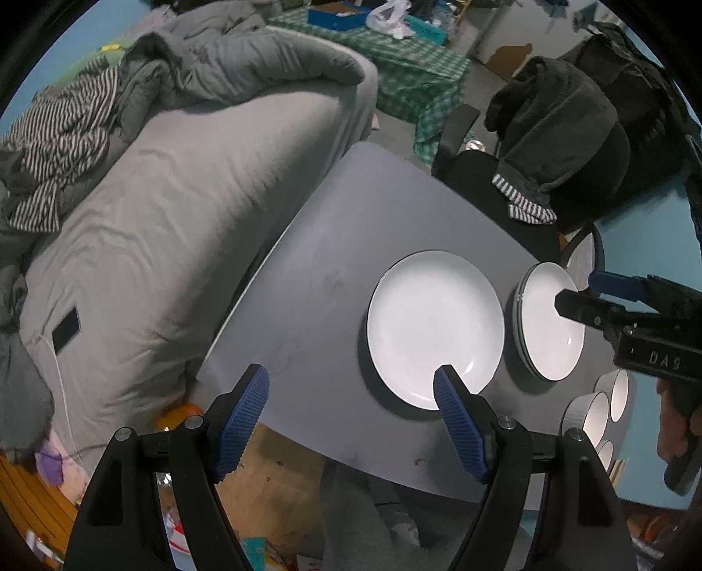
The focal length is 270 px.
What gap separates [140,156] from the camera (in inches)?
19.83

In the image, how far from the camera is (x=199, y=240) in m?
0.519

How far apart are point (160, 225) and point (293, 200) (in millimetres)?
429

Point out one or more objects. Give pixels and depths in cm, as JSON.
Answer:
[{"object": "single white plate", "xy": [435, 329], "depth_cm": 29.8}]

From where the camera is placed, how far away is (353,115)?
0.808 m

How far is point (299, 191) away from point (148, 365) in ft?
2.199

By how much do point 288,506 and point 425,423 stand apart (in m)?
0.866

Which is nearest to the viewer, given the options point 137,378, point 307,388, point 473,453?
point 473,453

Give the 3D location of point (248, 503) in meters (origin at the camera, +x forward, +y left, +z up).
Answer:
(0.742, 0.386, -0.780)

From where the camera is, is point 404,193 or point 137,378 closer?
point 404,193

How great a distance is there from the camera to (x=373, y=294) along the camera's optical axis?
0.265 meters

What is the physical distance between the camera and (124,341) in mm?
432

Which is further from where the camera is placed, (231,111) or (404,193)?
(231,111)

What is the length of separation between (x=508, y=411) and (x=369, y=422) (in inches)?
7.95

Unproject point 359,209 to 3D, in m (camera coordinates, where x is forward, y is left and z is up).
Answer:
(0.310, -0.010, 0.103)

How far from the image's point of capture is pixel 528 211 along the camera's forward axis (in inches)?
25.36

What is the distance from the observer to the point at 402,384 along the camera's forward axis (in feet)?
0.895

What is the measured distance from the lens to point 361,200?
0.313m
